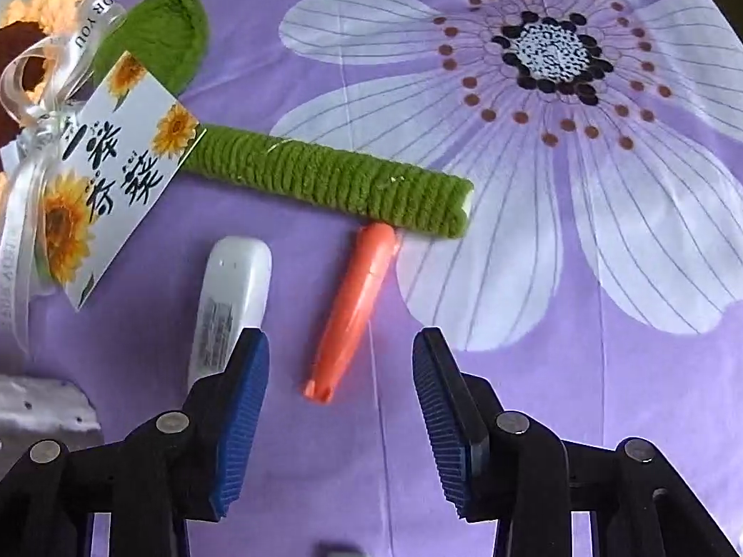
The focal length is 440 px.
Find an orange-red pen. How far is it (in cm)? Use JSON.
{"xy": [376, 244], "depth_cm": 15.4}
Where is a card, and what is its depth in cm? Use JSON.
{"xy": [129, 138], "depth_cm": 19.0}
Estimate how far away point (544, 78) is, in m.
0.16
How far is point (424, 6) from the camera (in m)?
0.20
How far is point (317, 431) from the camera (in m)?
0.15
